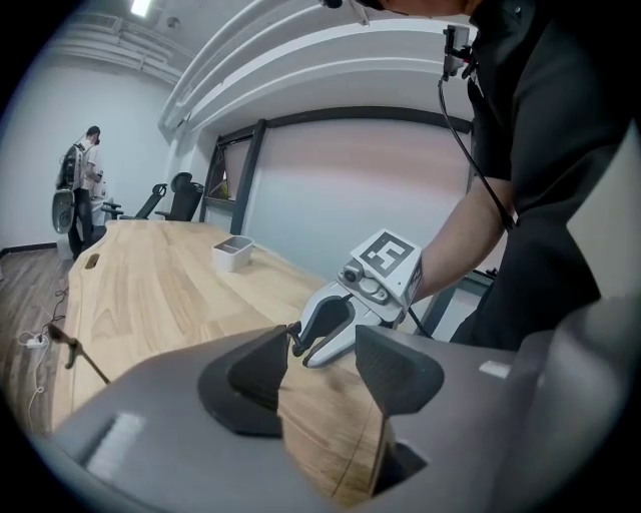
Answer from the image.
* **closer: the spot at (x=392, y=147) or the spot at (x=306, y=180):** The spot at (x=392, y=147).
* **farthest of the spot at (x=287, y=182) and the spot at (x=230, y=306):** The spot at (x=287, y=182).
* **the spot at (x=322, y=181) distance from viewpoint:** 101.4 cm.
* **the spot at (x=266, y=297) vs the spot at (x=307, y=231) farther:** The spot at (x=307, y=231).
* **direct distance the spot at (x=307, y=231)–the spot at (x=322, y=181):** 37.6 cm.
